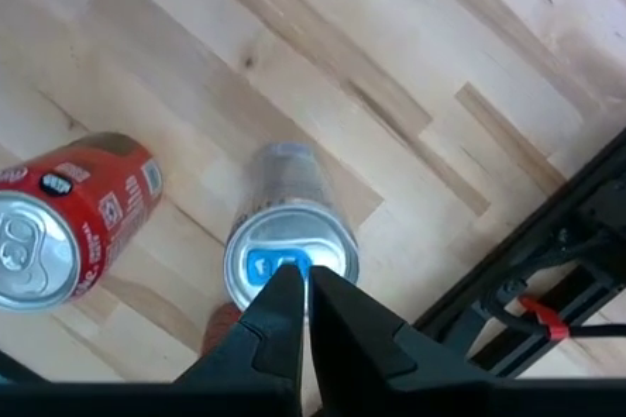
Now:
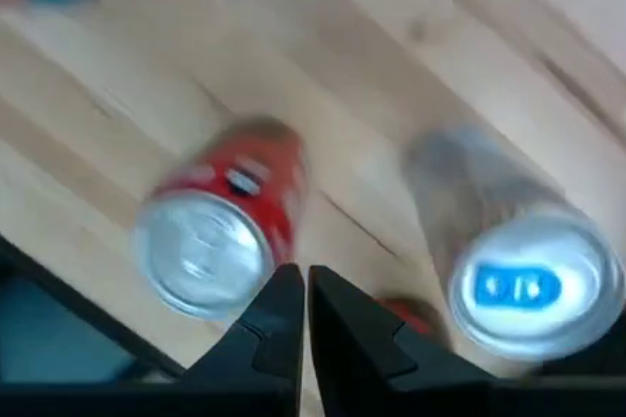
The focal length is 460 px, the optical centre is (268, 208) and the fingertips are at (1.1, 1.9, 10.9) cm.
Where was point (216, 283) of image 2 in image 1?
[30, 277]
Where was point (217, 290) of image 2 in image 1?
[32, 283]
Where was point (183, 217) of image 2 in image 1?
out of view
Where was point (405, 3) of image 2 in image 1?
[234, 34]
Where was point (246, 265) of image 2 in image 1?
[61, 259]
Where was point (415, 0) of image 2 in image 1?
[242, 32]
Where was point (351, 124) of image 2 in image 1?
[197, 141]
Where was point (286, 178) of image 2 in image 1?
[114, 182]
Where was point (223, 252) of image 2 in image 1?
[36, 247]
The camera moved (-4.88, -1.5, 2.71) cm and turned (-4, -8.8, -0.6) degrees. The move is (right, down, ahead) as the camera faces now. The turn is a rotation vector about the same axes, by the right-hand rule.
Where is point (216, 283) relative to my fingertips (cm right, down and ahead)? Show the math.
Same point in image 1: (30, 277)
Lens distortion: small
Corrected for the turn = (30, 277) rotated by (4, 8.8, 0.6) degrees = (114, 239)
Shift in x = 114 - 216 = -102 px
Pixels from centre = 114 - 268 = -154 px
Depth = (focal length * move right - pixels from centre * move ahead) / shift = (460 * (-4.88) - (-154) * 2.71) / (-102) = (-2244.8 - (-417.34)) / (-102) = -1827.46 / (-102) = 17.9 cm
Right of the camera = (x - centre x) * depth / focal length = (216 - 268) * 17.9 / 460 = -2.0 cm
Down from the camera = (y - centre y) * depth / focal length = (283 - 208) * 17.9 / 460 = 2.9 cm
From the fingertips = (right, down, depth) - fingertips = (-2.0, 2.9, 17.9) - (1.1, 1.9, 10.9) = (-3.1, 1.0, 7.0) cm
If I closed now, would that point be between the fingertips? no
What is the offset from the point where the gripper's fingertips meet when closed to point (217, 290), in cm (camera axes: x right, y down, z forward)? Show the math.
Same point in image 1: (32, 283)
Lens distortion: small
Corrected for the turn = (32, 283) rotated by (4, 8.8, 0.6) degrees = (116, 245)
Shift in x = 116 - 217 = -101 px
Pixels from centre = 116 - 268 = -152 px
Depth = (focal length * move right - pixels from centre * move ahead) / shift = (460 * (-4.88) - (-152) * 2.71) / (-101) = (-2244.8 - (-411.92)) / (-101) = -1832.88 / (-101) = 18.1 cm
Right of the camera = (x - centre x) * depth / focal length = (217 - 268) * 18.1 / 460 = -2.0 cm
Down from the camera = (y - centre y) * depth / focal length = (290 - 208) * 18.1 / 460 = 3.2 cm
From the fingertips = (right, down, depth) - fingertips = (-2.0, 3.2, 18.1) - (1.1, 1.9, 10.9) = (-3.1, 1.3, 7.2) cm
If I closed now, would that point be between the fingertips? no
